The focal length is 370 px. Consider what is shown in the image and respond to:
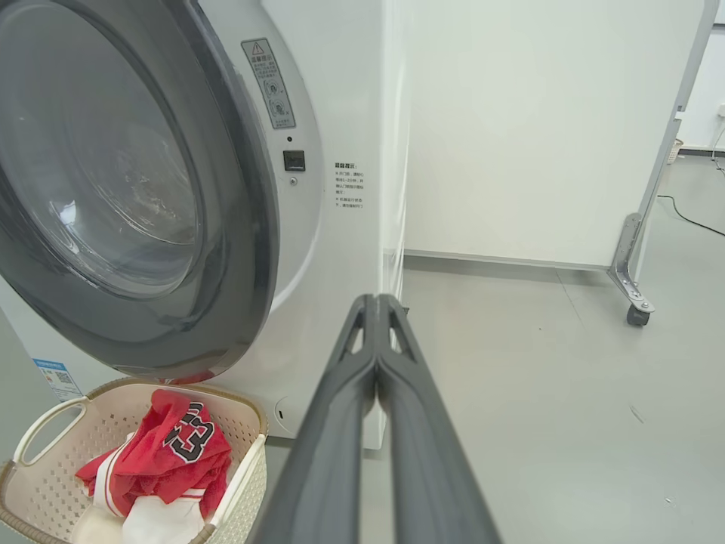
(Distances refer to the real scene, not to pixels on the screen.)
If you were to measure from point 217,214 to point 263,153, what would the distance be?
0.061 metres

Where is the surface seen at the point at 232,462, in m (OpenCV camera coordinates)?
(-0.175, 0.255, 0.496)

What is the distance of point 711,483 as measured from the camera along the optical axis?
0.513 metres

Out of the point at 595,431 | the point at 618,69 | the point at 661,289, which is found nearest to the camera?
the point at 595,431

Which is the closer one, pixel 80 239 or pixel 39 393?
pixel 80 239

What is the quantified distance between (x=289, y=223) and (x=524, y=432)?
50.2 cm

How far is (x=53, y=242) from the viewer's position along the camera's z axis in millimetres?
415

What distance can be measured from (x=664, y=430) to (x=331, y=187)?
26.45 inches

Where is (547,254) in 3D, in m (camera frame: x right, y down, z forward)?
(0.462, -0.045, 0.932)

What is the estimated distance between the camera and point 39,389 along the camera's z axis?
0.661 m

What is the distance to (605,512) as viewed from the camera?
0.486m

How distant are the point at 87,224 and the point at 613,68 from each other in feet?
2.967

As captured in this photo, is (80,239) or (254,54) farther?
(80,239)

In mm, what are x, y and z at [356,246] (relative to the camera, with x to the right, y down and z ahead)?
(-7, -25, 365)

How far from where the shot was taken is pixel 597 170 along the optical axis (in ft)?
2.610

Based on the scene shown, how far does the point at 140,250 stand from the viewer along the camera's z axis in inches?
17.76

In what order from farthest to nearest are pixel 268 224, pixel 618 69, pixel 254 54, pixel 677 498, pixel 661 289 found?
1. pixel 661 289
2. pixel 618 69
3. pixel 677 498
4. pixel 254 54
5. pixel 268 224

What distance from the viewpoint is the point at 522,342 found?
783 millimetres

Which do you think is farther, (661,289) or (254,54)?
(661,289)

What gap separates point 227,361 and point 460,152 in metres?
0.695

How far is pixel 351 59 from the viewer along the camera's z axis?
0.931 feet

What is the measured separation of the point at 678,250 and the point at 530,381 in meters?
0.851

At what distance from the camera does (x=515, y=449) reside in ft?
1.865
